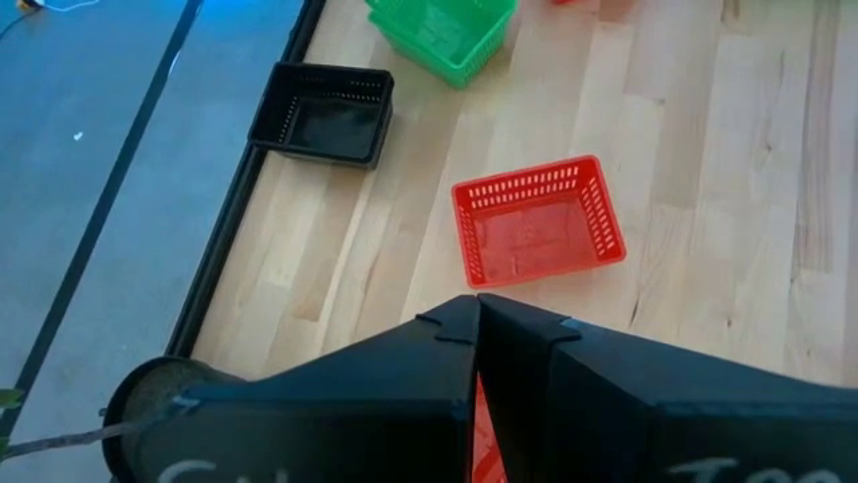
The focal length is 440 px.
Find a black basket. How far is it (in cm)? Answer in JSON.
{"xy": [326, 106], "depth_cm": 57.0}
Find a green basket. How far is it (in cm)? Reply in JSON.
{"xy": [445, 32], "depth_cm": 58.8}
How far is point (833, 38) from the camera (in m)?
0.515
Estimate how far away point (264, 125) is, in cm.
52.7
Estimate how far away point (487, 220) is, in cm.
50.5
